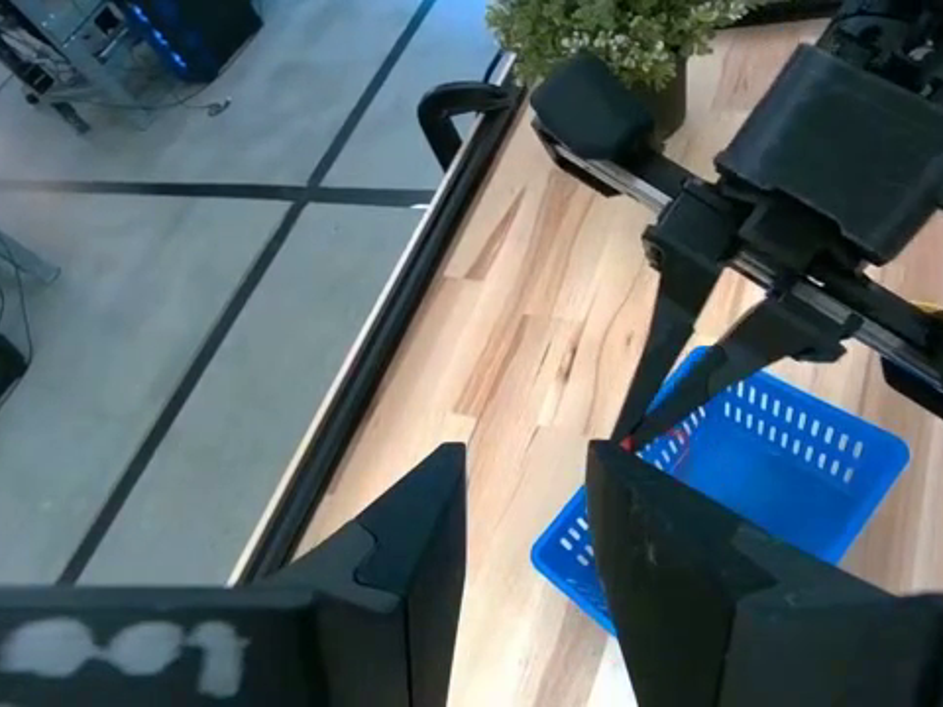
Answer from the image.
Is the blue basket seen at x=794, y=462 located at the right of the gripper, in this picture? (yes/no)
yes
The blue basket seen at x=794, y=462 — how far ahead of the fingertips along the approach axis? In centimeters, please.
around 21.7 cm
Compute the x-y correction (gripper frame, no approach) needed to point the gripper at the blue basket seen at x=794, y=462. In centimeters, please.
16.8 cm to the right, then 11.9 cm down
